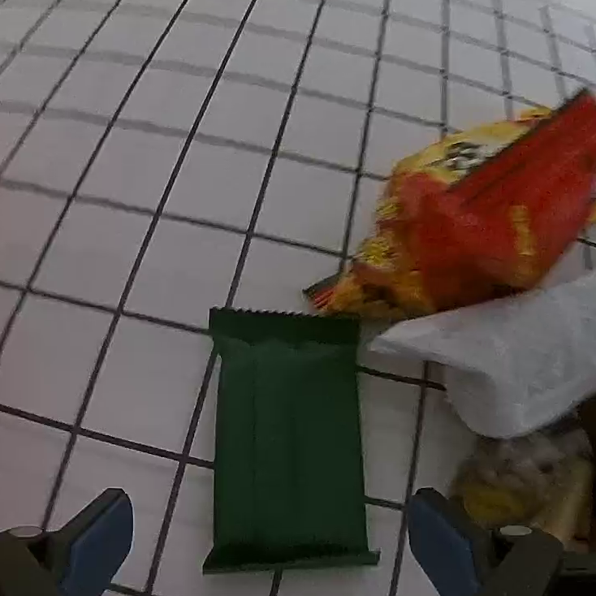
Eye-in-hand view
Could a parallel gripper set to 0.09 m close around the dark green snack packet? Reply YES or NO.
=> YES
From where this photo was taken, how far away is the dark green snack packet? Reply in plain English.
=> Roughly 0.193 m.
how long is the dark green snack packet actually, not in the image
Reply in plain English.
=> It's 0.086 m long.
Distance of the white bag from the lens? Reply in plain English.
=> Around 0.169 m.
